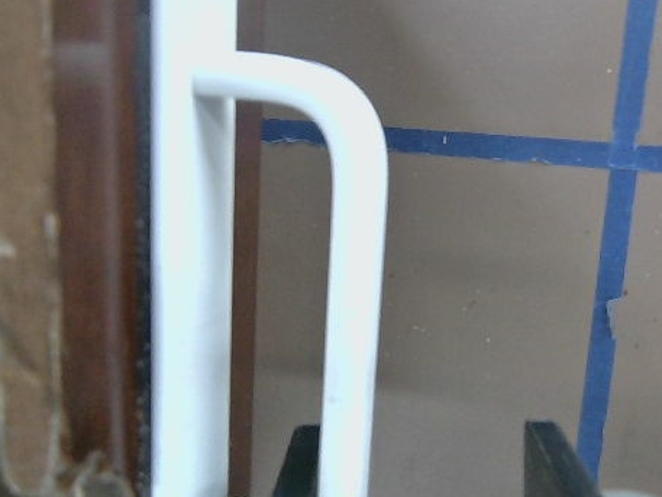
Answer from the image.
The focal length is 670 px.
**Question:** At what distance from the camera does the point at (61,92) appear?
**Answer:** Maybe 4.7 inches.

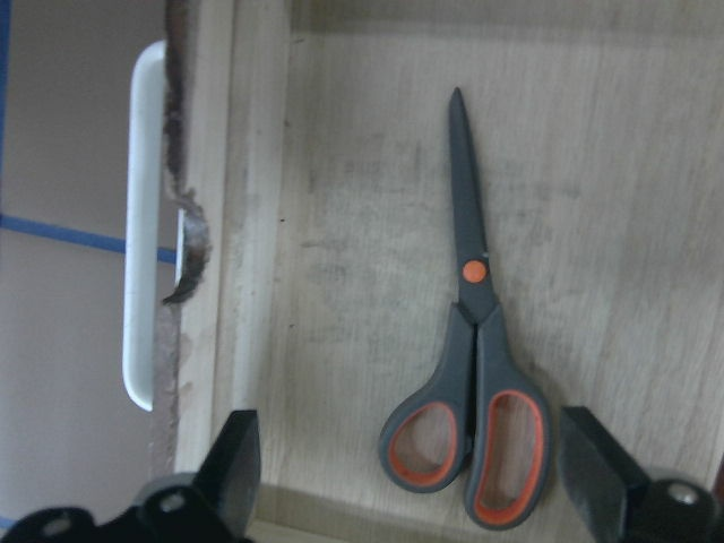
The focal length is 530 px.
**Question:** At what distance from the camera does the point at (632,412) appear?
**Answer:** Maybe 9.2 inches.

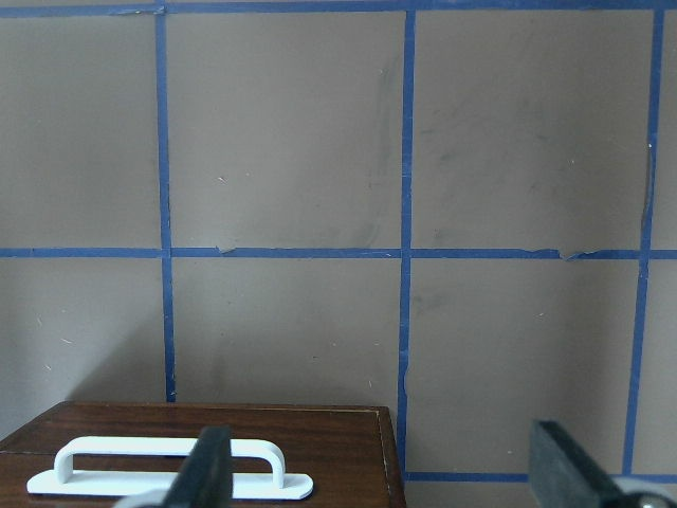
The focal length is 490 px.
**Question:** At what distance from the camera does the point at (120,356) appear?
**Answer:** Maybe 20.1 inches.

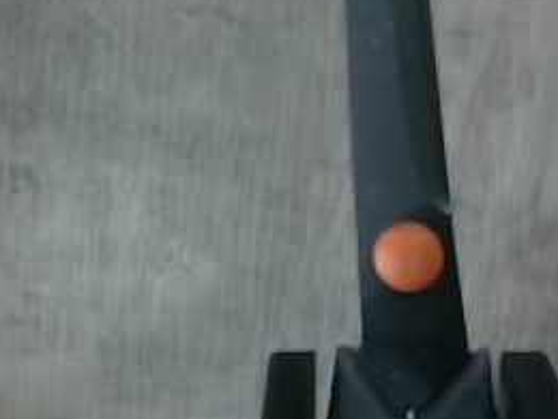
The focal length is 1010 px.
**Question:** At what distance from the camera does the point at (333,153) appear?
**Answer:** Maybe 7.1 inches.

